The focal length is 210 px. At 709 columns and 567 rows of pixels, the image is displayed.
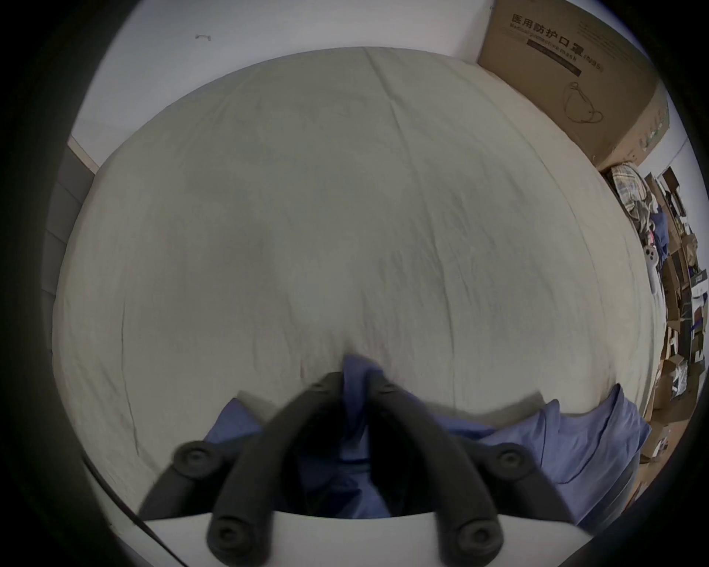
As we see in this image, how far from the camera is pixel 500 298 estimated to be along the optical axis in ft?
0.39

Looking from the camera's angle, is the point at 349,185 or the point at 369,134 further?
the point at 369,134

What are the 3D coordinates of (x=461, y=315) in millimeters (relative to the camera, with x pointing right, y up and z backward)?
(64, -19, -115)

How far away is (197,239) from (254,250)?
56 millimetres

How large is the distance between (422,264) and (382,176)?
2.98 inches

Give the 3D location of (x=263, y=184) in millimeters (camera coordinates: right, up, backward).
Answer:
(-72, 79, -143)

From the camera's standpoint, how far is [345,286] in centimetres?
11.9

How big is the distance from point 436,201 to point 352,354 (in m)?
0.12

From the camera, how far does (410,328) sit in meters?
0.11

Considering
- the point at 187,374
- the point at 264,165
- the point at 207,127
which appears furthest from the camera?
the point at 207,127

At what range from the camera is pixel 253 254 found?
0.12 metres

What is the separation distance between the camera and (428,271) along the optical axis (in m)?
0.12

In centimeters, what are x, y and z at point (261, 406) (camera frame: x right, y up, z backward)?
(-5.3, -6.9, -9.8)

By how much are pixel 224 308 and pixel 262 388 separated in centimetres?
5.4

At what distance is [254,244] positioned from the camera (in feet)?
0.42

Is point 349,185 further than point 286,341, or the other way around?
point 349,185

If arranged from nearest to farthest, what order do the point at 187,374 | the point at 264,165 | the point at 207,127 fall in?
the point at 187,374
the point at 264,165
the point at 207,127

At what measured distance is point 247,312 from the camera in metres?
0.11

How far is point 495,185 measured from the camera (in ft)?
0.49

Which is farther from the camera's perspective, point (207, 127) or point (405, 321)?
point (207, 127)

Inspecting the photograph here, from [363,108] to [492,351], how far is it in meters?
0.26

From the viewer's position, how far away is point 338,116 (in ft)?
0.57
